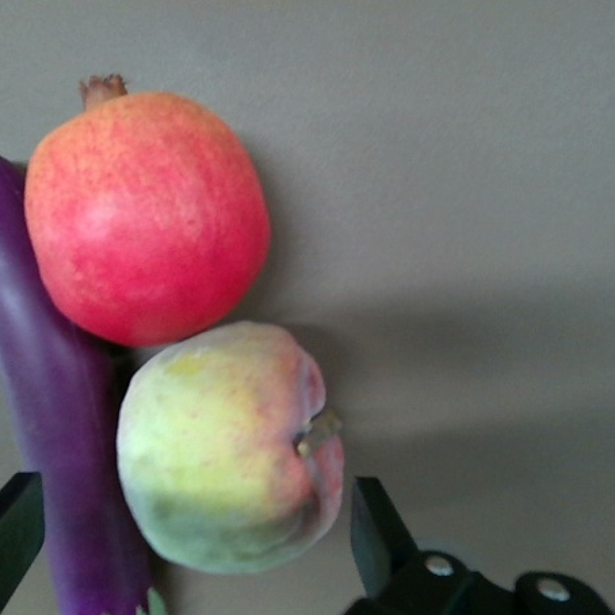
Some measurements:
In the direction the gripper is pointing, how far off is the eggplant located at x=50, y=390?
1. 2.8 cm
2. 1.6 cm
2
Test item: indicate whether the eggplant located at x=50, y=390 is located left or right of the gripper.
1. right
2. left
2
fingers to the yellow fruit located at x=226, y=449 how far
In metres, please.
0.027 m
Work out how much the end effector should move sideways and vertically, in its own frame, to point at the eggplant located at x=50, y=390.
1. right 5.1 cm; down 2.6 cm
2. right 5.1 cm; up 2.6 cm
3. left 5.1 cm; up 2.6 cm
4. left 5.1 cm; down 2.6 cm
3
